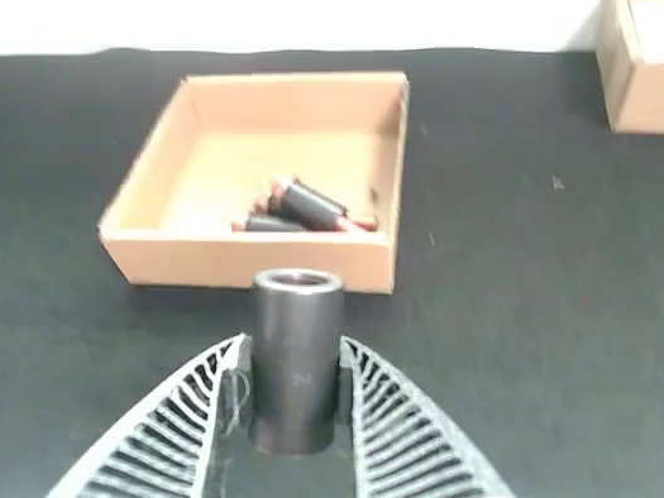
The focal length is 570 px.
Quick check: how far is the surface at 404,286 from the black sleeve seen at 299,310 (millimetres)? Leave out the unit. 209
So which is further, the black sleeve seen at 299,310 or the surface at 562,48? surface at 562,48
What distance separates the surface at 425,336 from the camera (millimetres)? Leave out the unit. 294
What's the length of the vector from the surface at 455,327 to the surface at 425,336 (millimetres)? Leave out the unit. 16
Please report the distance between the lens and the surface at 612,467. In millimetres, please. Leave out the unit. 242
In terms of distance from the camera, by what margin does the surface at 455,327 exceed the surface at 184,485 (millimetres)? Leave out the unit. 210
